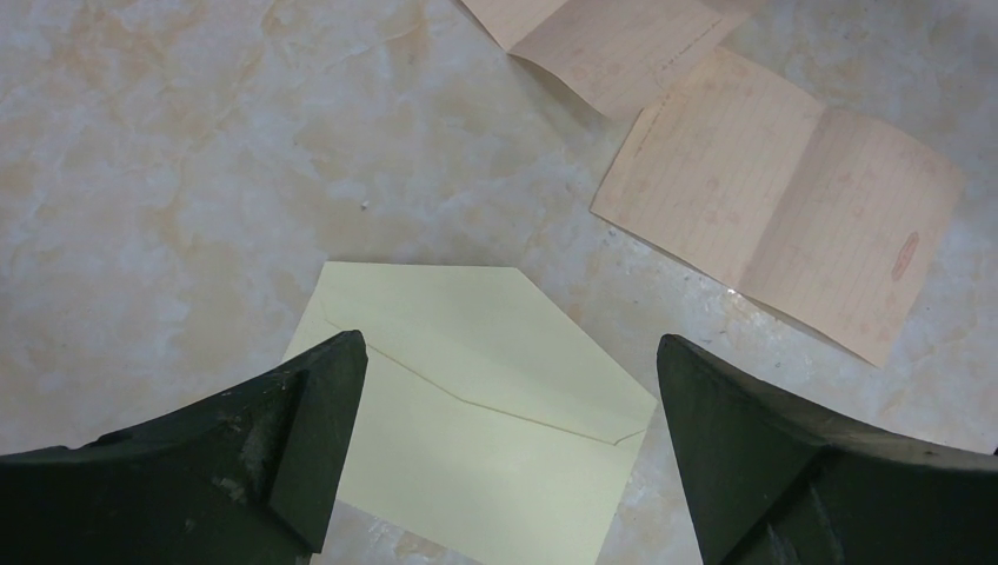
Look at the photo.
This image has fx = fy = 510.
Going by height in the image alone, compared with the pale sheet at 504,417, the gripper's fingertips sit higher.
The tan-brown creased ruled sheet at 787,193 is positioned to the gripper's right.
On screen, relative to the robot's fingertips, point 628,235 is higher.
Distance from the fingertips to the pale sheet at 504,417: 168 mm.
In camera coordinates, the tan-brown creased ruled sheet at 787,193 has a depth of 324 mm.
